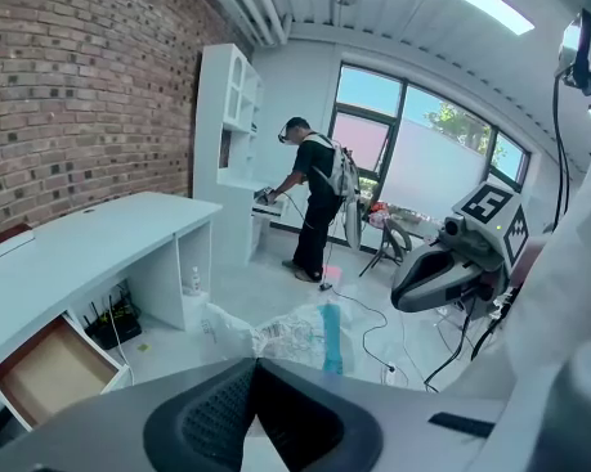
Operator: Tell me the distance from the viewpoint to the surface at (272, 103). Roughly is fine.
Robot: 2.8 m
Operator: How far does the surface at (362, 283) sit from the surface at (278, 144)? Roughly is fine.
Robot: 2.4 m
Operator: What's the range from the camera to the surface at (229, 188)? Roughly is fine.
Robot: 1.8 m
Operator: closer one? the surface at (362, 283) / the surface at (278, 144)
Robot: the surface at (362, 283)
Operator: Let me know the depth of the surface at (128, 275). Roughly is fine.
Robot: 1.0 m
Operator: i need the depth for the surface at (276, 313)
Roughly is fine.
Robot: 1.5 m
Operator: What's the camera's distance to the surface at (286, 254)? Roughly is fine.
Robot: 2.5 m
